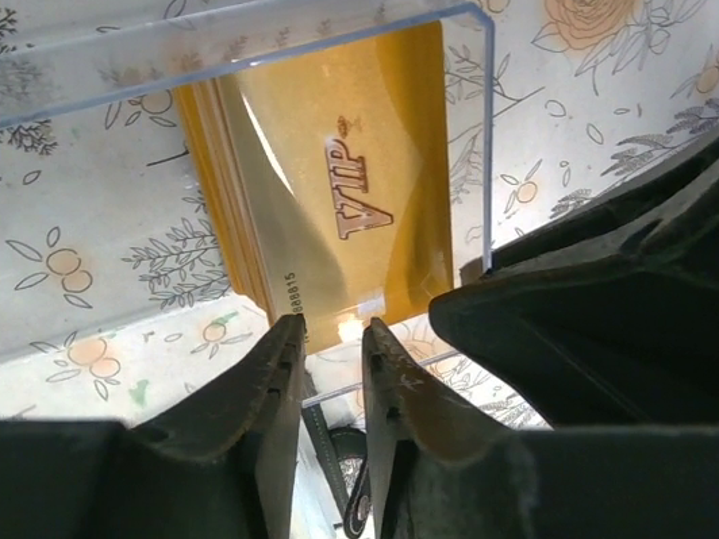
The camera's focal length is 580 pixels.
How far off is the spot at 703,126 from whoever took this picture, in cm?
About 25.1 centimeters

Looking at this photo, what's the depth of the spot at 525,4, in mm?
About 190 millimeters

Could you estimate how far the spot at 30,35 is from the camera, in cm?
About 14.3 centimeters

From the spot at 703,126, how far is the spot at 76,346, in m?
About 0.265 meters

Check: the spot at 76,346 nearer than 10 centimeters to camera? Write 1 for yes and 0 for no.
0

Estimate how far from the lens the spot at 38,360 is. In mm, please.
About 189 millimeters

